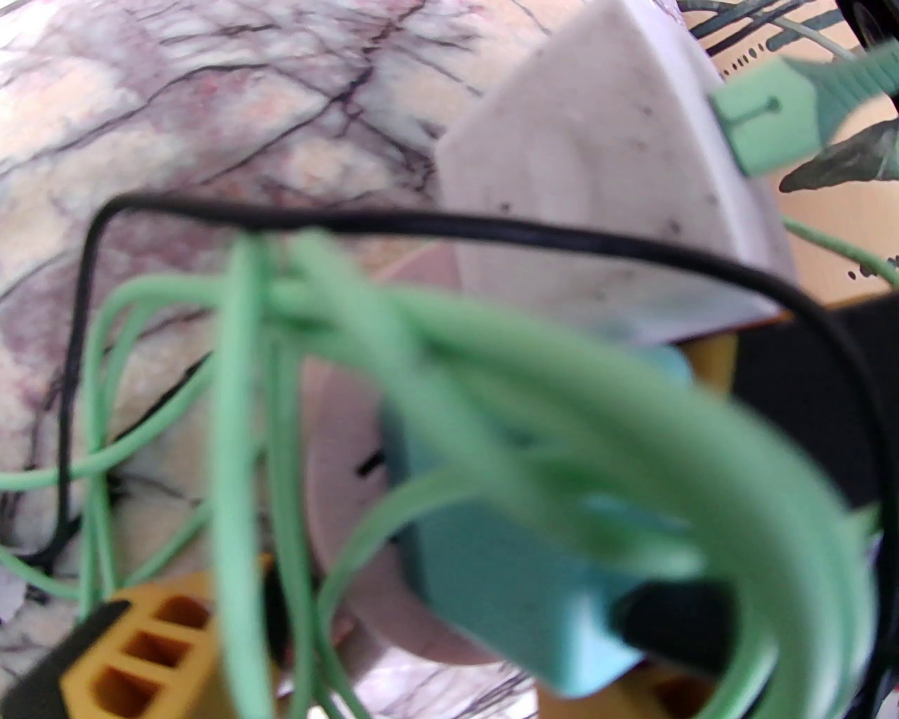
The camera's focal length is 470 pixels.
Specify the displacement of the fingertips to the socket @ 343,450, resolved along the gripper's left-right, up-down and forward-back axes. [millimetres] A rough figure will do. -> left: 7 / up: 24 / forward: 9
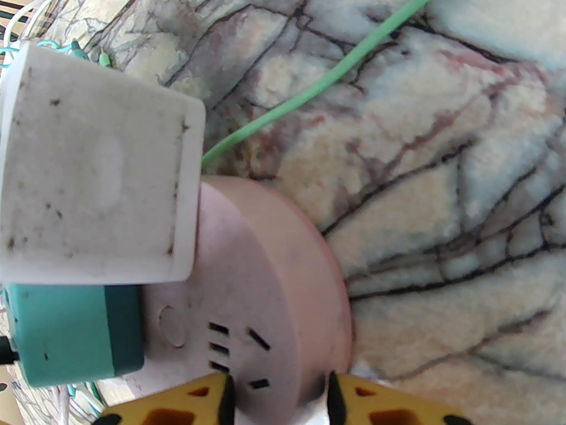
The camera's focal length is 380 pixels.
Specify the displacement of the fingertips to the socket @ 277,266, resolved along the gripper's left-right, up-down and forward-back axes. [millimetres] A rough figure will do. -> left: 4 / up: 26 / forward: 10
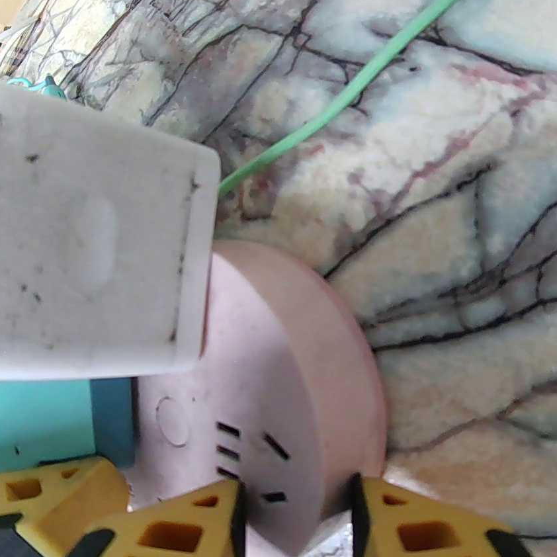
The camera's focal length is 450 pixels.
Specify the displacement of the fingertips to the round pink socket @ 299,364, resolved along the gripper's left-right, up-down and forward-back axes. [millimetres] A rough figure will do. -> left: 3 / up: 25 / forward: 7
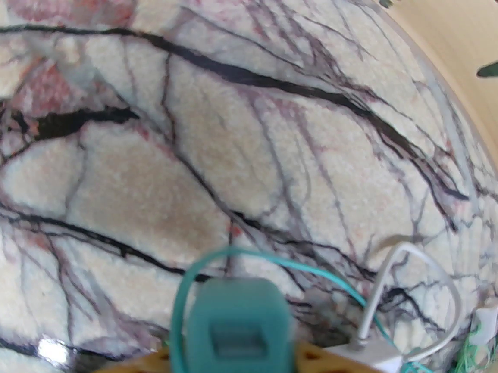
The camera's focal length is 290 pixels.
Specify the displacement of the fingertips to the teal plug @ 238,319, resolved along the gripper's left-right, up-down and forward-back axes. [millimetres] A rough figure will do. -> right: 4 / up: 33 / back: 17
